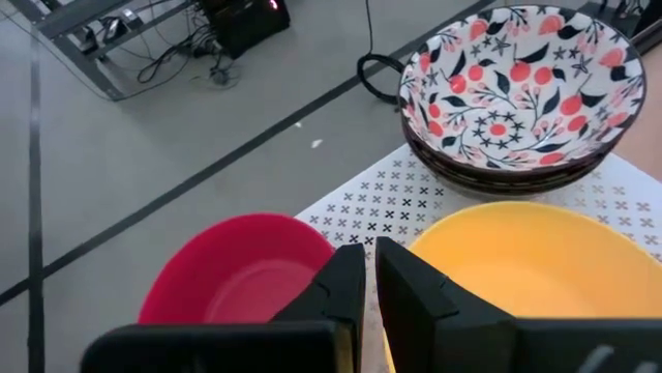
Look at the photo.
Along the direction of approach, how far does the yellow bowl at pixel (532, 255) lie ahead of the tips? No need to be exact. That'd be 6 cm.
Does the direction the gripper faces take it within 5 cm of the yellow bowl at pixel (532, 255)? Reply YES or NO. NO
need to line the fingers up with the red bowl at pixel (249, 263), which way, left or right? I'd say left.
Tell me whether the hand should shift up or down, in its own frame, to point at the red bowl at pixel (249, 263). It's down in the gripper's frame.
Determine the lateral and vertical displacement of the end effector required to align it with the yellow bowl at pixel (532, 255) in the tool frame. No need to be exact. It's 9 cm right and 4 cm down.
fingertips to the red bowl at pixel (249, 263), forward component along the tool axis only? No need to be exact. Looks like 9 cm.
